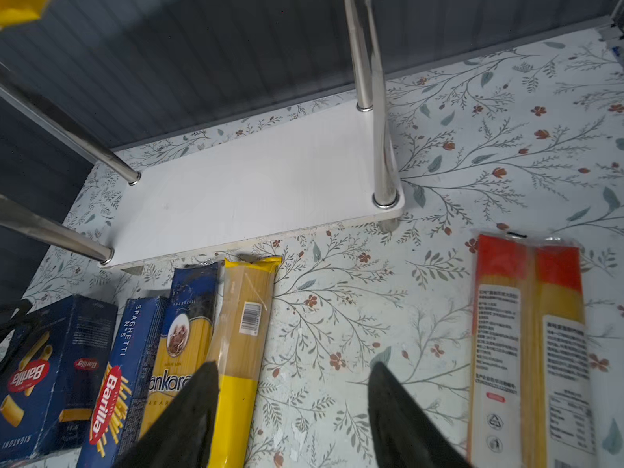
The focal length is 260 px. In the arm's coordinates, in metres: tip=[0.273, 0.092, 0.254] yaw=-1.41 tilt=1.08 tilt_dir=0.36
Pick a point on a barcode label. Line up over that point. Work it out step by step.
Barcode label: at (253, 309)
Where the gripper would land: (370, 398)
Offset right in the image ≈ -0.133 m
Offset up in the image ≈ 0.097 m
Image right, in the arm's axes = (cos(yaw), sin(yaw)) = (cos(-1.41), sin(-1.41)) = (0.160, -0.987)
Image up, in the arm's axes = (-sin(yaw), cos(yaw)) = (0.987, 0.160)
Move = offset right * image right + offset up * image up = -0.133 * (0.160, -0.987) + 0.097 * (0.987, 0.160) = (0.074, 0.147) m
Target = tip + move = (0.273, 0.092) + (0.074, 0.147) = (0.347, 0.239) m
Distance to move = sqrt(0.074^2 + 0.147^2) = 0.165 m
Lined up before moving (within 0.02 m)? 0.165 >= 0.02, so no
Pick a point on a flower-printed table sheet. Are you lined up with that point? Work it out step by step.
Flower-printed table sheet: at (533, 143)
Where the gripper would land: (370, 398)
Offset right in the image ≈ 0.254 m
Offset up in the image ≈ 0.261 m
Image right, in the arm's axes = (cos(yaw), sin(yaw)) = (cos(-1.41), sin(-1.41)) = (0.160, -0.987)
Image up, in the arm's axes = (-sin(yaw), cos(yaw)) = (0.987, 0.160)
Move = offset right * image right + offset up * image up = 0.254 * (0.160, -0.987) + 0.261 * (0.987, 0.160) = (0.298, -0.209) m
Target = tip + move = (0.273, 0.092) + (0.298, -0.209) = (0.571, -0.117) m
Distance to move = sqrt(0.298^2 + (-0.209)^2) = 0.364 m
Lined up (within 0.02 m)? 0.364 >= 0.02, so no
